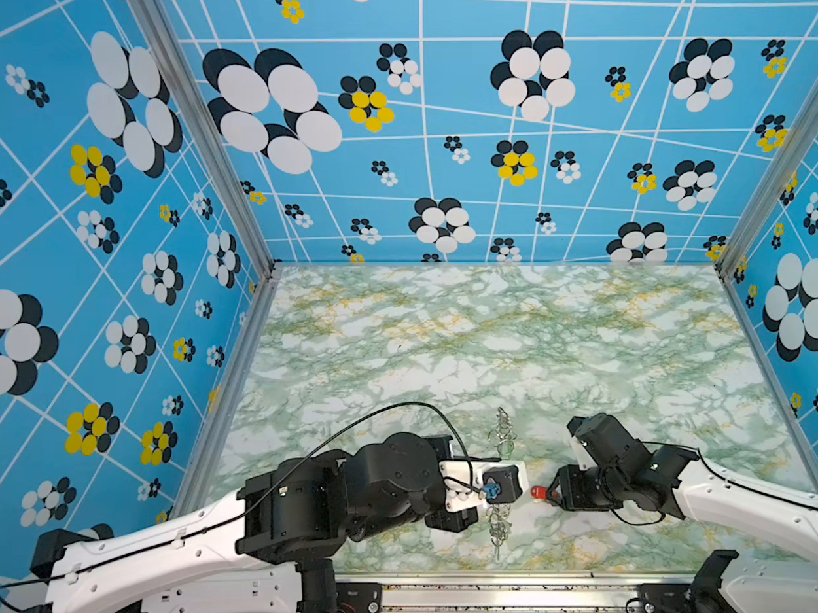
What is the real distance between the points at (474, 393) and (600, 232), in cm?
52.3
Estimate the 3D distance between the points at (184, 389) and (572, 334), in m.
0.808
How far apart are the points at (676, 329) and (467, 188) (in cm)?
57.7
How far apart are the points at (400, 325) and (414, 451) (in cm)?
68.4
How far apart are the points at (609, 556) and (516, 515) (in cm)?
16.3
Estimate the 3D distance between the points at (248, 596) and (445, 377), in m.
0.527
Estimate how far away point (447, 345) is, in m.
1.073
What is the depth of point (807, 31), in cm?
83.5
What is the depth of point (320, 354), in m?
1.063
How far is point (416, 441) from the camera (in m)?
0.443
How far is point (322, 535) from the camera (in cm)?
41.3
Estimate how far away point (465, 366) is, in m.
1.043
